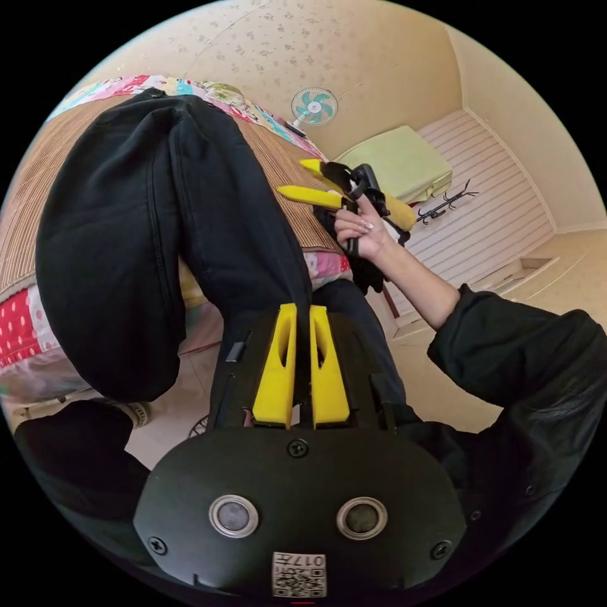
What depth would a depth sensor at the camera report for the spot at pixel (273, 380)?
It's 2.9 inches away.
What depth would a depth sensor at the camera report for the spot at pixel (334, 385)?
It's 2.8 inches away.
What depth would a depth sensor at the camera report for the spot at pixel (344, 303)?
It's 15.3 inches away.
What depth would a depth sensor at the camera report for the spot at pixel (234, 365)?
It's 3.0 inches away.
